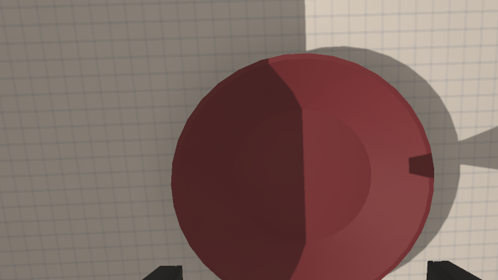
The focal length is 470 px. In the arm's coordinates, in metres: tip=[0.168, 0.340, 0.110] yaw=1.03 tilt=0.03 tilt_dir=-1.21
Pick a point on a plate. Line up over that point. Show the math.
Plate: pixel (302, 178)
Going straight down, the gripper lands at: (295, 176)
Error right in the image ≈ 0.005 m
Error up in the image ≈ -0.002 m
Image right, in the arm's axes = (cos(yaw), sin(yaw)) = (cos(1.03), sin(1.03)) = (0.515, 0.857)
Image up, in the arm's axes = (-sin(yaw), cos(yaw)) = (-0.857, 0.515)
Move = error right × image right + error up × image up = 0.005 × (0.515, 0.857) + (-0.002) × (-0.857, 0.515) = (0.004, 0.003) m
Target = tip + move = (0.168, 0.340) + (0.004, 0.003) = (0.172, 0.343) m
Length of the move = √(0.004² + 0.003²) = 0.005 m
Lined up to begin with (within 0.02 m)? 0.005 < 0.02, so yes
